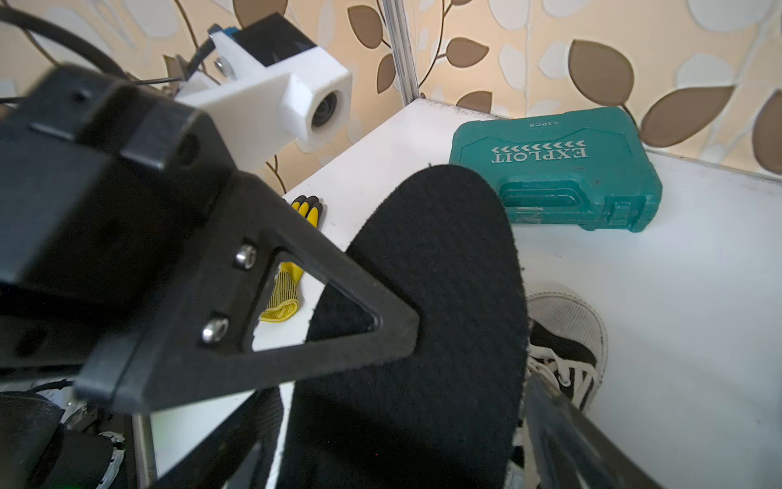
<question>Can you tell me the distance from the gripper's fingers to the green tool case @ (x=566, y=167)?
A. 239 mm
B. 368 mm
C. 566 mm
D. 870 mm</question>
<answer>B</answer>
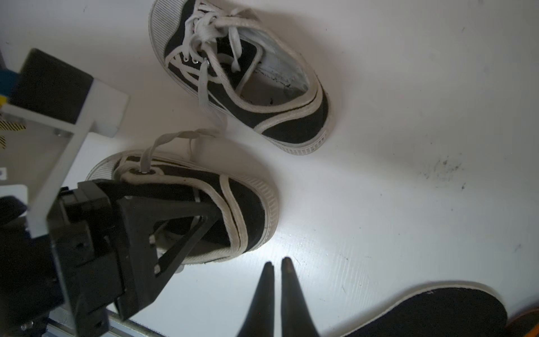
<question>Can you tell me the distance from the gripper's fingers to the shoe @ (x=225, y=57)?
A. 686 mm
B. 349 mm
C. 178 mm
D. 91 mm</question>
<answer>C</answer>
